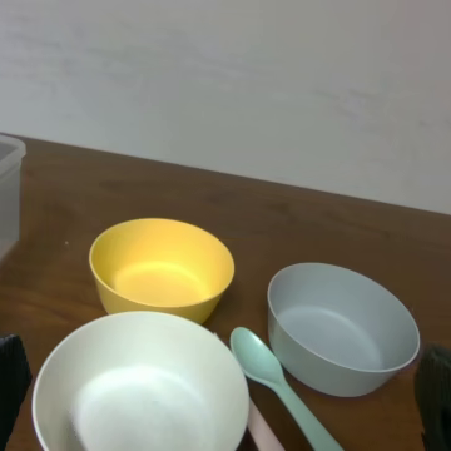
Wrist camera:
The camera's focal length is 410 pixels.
How far above or below the gripper's pointing line does the white bowl near (x=142, y=388) sit in the in-hand camera? Tell me briefly.
It's 5.8 in down.

The gripper needs to line up with the white bowl near (x=142, y=388); what side-to-side move does that take? Tell me briefly.
My estimate is 2.0 in left.

How far must the jaws travel forward to reach the level of the white bowl near (x=142, y=388)? Tell me briefly.
Something like 5.3 in.

